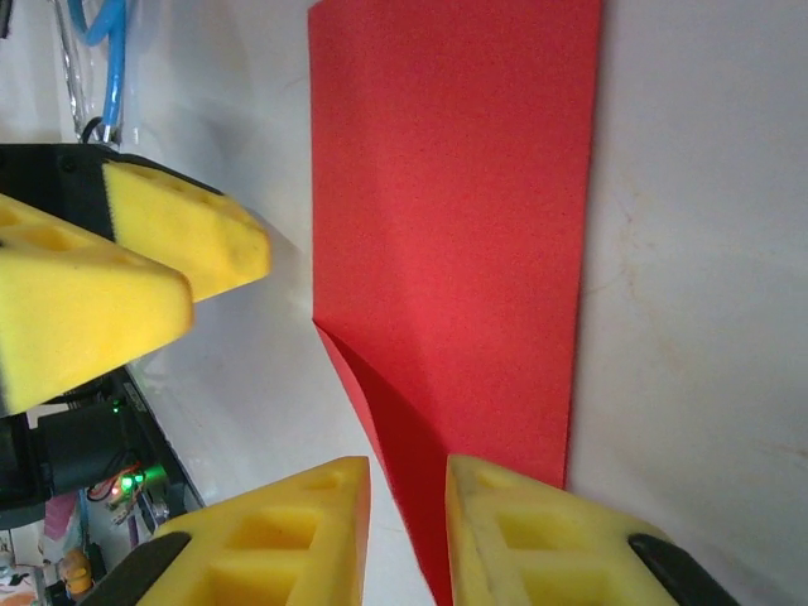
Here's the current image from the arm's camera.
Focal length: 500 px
To bring the tool in line with the red paper near (x=452, y=106), nudge it right.
Along the gripper's pointing direction, the red paper near (x=452, y=106) lies ahead of the fingertips by 6 centimetres.
Aligning the fingers with the red paper near (x=452, y=106), as seen in the wrist camera, takes a vertical move of 6 centimetres up.
